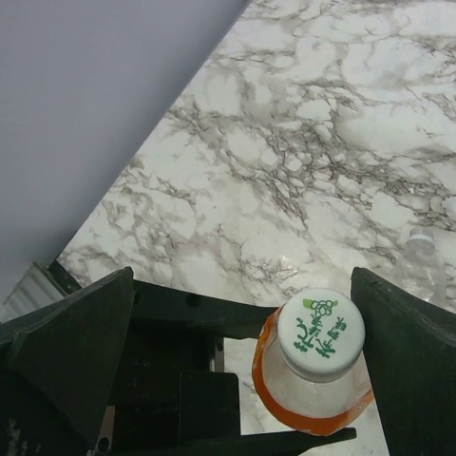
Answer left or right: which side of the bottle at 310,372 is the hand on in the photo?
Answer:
Left
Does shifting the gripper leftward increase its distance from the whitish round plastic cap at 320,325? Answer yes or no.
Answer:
Yes
